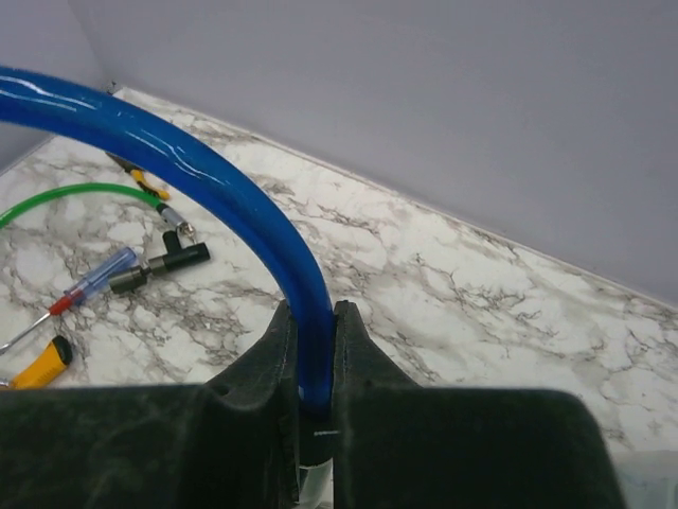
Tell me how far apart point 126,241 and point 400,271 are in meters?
0.389

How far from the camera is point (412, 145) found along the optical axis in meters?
0.562

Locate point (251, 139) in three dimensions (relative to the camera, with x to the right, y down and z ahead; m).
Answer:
(-0.154, -0.200, 0.703)

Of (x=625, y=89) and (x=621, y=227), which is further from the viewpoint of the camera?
(x=621, y=227)

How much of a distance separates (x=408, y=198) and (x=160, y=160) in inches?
22.27

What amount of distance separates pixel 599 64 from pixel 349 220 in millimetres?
345

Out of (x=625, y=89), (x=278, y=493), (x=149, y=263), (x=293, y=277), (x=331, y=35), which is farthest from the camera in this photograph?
(x=149, y=263)

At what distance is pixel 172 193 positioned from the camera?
0.636 metres

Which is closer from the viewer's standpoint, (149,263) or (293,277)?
(293,277)

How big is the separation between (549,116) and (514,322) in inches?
9.63

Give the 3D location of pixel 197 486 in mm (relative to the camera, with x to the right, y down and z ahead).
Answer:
(-15, 23, 42)

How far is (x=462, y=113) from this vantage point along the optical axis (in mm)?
488

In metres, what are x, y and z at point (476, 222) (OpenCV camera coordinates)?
(0.193, -0.051, 0.599)

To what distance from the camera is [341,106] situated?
57.3 centimetres

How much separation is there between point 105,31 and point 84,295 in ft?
1.596

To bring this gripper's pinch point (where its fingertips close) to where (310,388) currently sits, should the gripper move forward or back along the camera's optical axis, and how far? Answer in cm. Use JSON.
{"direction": "back", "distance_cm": 3.2}

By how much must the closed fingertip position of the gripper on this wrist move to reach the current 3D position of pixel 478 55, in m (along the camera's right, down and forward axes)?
(0.147, -0.229, 0.279)

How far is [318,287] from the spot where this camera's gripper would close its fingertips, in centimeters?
4.0

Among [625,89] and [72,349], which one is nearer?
[625,89]

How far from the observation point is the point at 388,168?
0.615 meters

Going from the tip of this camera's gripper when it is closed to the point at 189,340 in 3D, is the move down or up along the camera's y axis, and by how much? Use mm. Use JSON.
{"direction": "down", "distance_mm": 82}

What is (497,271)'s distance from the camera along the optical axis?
0.556 meters

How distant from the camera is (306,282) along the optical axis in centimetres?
10.8

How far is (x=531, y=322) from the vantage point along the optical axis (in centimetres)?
51.5

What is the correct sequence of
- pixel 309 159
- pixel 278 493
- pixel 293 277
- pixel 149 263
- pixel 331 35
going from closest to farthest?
pixel 278 493, pixel 293 277, pixel 331 35, pixel 149 263, pixel 309 159

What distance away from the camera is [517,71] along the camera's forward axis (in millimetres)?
420

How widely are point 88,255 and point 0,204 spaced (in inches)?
7.50
